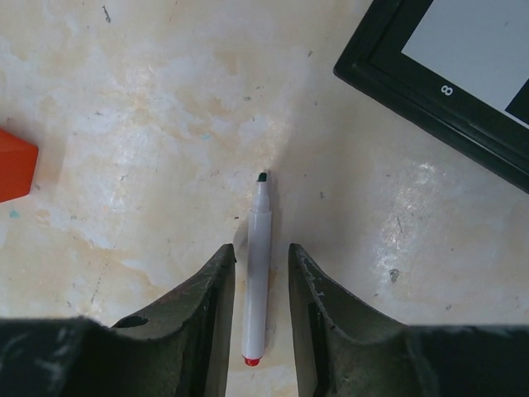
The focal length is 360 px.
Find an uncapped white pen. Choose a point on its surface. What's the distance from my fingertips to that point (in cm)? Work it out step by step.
Where the fingertips would meet: pixel (262, 250), depth ≈ 14.9 cm
Uncapped white pen: pixel (257, 290), depth ≈ 15.7 cm
Forward = object depth − fingertip depth = 15.7 − 14.9 = 0.8 cm
Right of the fingertips ≈ -0.2 cm
Down from the fingertips ≈ 1.9 cm
Total distance = √(forward² + right² + down²) = √(0.8² + (-0.2)² + 1.9²) = 2.1 cm
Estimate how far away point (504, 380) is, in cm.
3.1
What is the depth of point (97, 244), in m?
0.168
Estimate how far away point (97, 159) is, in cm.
15.8
